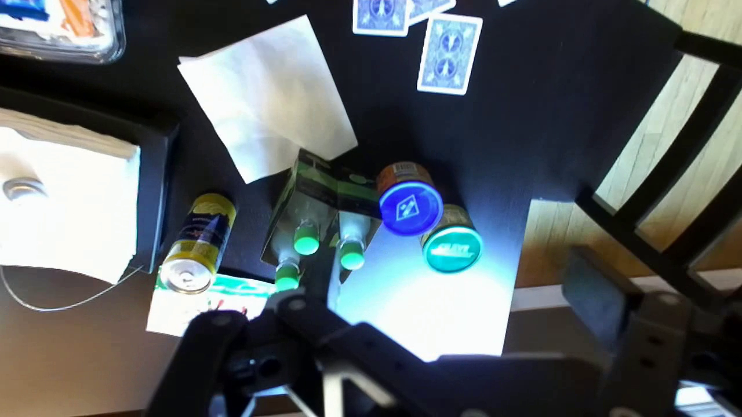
Measured from the camera, the yellow-and-navy can is 458 millimetres away.
The yellow-and-navy can measures 56 millimetres across.
